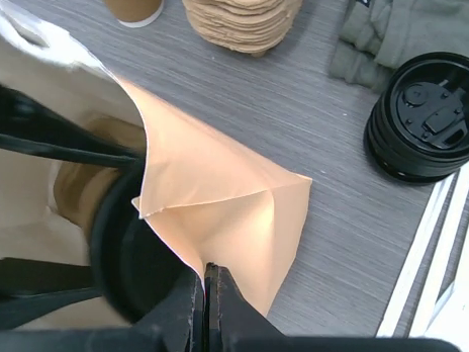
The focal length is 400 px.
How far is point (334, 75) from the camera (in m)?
0.39
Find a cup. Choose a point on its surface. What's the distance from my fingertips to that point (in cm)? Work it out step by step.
Where the fingertips would meet: at (209, 276), depth ≈ 14.9 cm
Cup: at (135, 5), depth ≈ 41.8 cm
Forward = object depth - fingertip depth = 41.8 - 14.9 = 26.9 cm
Right of the fingertips ≈ -8.3 cm
Down from the fingertips ≈ -25.5 cm
Total distance = √(forward² + right² + down²) = √(26.9² + (-8.3)² + (-25.5)²) = 38.0 cm
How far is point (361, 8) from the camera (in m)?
0.35
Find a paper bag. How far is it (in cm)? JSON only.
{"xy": [225, 207], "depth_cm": 15.0}
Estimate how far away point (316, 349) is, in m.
0.03
